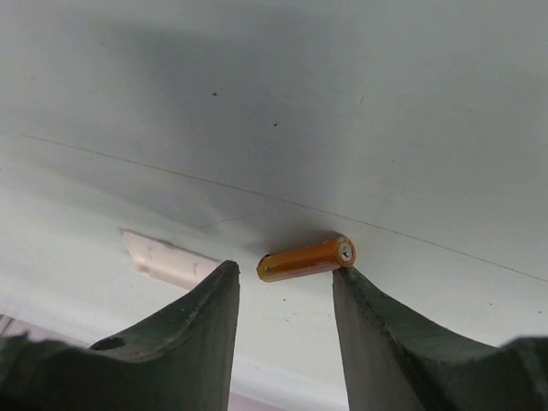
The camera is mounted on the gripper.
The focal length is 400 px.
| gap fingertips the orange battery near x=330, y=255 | 2.5 centimeters |
